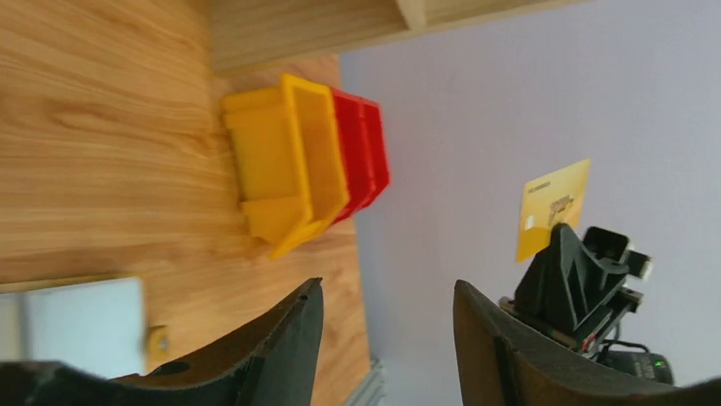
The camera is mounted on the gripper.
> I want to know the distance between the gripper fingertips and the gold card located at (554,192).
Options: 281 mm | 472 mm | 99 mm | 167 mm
167 mm
